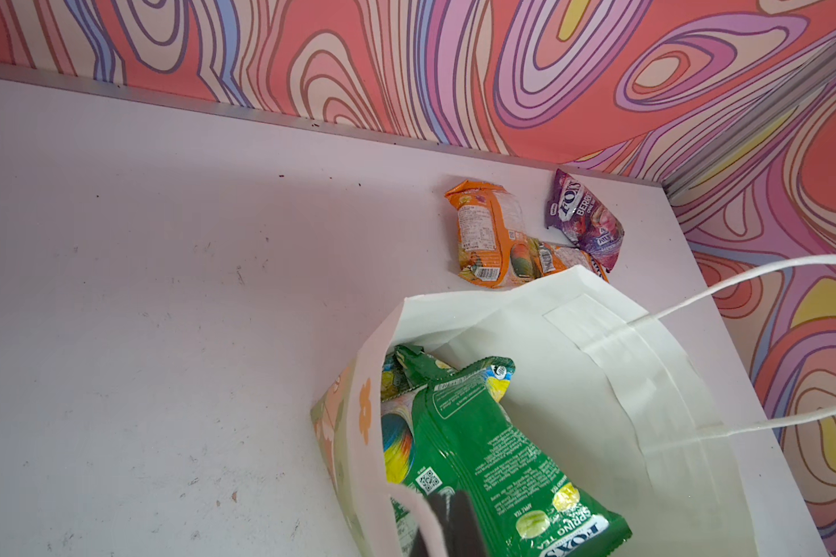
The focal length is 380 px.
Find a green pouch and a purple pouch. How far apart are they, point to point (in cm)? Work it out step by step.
Green pouch: pixel (454, 445), depth ≈ 22.8 cm
Purple pouch: pixel (575, 214), depth ≈ 62.5 cm
Gap in the image plane ≈ 30.1 cm
Depth gap = 62.5 - 22.8 = 39.7 cm
Distance = sqrt(gap in the image plane^2 + depth gap^2) = sqrt(30.1^2 + 39.7^2) = 49.8 cm
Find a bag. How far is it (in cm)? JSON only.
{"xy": [609, 398], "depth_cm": 27.1}
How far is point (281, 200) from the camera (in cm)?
45.7
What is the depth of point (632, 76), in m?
0.599
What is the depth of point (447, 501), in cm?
8.9
